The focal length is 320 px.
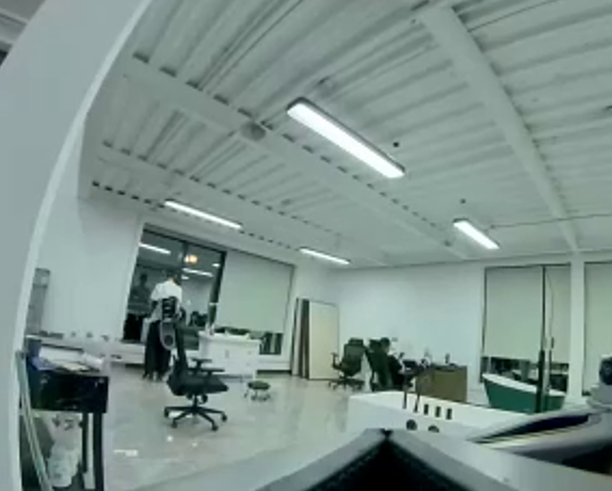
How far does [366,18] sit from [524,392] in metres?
4.593

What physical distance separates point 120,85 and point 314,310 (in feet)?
14.480

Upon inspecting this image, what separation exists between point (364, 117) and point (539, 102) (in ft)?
4.588

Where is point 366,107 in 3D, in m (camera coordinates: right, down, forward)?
(0.457, -1.135, 2.527)

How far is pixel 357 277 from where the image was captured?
19.784 feet

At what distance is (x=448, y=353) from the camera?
4.781 m

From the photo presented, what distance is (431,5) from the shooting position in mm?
1319

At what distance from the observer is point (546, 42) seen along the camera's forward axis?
142.9cm

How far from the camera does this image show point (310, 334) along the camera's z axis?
561.7 centimetres

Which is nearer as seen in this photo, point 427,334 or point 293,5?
point 293,5

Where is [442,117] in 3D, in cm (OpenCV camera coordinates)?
(105.7, -106.0, 239.1)

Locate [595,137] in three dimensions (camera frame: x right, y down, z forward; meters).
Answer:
(2.291, -0.965, 1.938)

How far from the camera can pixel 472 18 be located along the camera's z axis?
1495mm

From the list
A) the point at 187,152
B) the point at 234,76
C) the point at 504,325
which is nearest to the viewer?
the point at 234,76

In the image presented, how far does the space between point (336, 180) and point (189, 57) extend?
186.6cm

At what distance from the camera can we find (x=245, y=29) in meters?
1.989

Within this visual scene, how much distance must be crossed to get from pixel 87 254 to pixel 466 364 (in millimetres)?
6533

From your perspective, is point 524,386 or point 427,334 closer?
point 524,386

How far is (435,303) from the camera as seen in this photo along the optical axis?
5075 millimetres

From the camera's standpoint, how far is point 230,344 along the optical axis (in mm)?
5558

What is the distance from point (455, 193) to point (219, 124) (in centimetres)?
261.2

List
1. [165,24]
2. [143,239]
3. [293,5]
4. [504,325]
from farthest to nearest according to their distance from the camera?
[143,239] → [504,325] → [165,24] → [293,5]

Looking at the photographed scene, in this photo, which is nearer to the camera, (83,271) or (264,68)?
(264,68)
